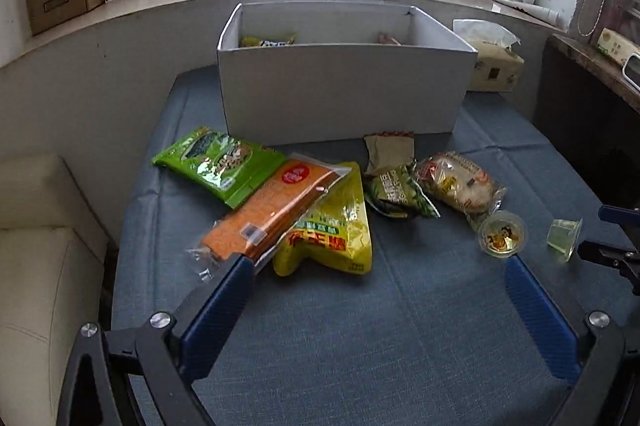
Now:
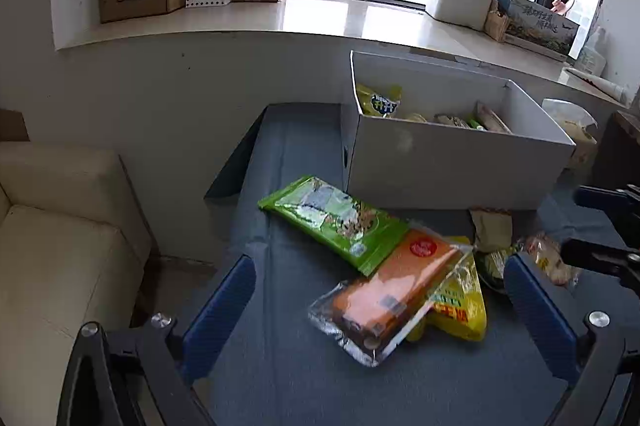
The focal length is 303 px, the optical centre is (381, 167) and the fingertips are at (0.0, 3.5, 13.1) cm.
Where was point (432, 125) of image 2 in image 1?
[300, 46]
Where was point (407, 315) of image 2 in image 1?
[267, 243]
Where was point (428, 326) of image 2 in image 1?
[304, 259]
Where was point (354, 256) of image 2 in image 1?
[223, 190]
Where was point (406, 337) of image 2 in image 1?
[269, 269]
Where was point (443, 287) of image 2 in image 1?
[314, 213]
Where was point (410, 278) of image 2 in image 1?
[275, 206]
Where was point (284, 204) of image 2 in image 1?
[172, 155]
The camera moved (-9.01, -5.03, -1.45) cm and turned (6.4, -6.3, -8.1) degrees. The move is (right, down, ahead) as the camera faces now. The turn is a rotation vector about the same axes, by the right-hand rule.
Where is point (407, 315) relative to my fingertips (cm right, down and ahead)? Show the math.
Match in image 1: (267, 243)
Lens distortion: too large to triangulate
Depth ~ 22.3 cm
Right of the camera ~ 2.0 cm
Down from the camera ~ 11.9 cm
From the fingertips = (right, down, depth) - fingertips = (2.0, 11.9, 22.3) - (0.0, 3.5, 13.1) = (2.0, 8.4, 9.2) cm
Between the fingers? no
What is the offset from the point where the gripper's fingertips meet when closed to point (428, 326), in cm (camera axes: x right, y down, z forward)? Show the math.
Match in image 1: (304, 259)
Lens distortion: too large to triangulate
Depth ~ 24.6 cm
Right of the camera ~ 4.2 cm
Down from the camera ~ 14.4 cm
From the fingertips = (right, down, depth) - fingertips = (4.2, 14.4, 24.6) - (0.0, 3.5, 13.1) = (4.2, 10.9, 11.5) cm
Between the fingers? no
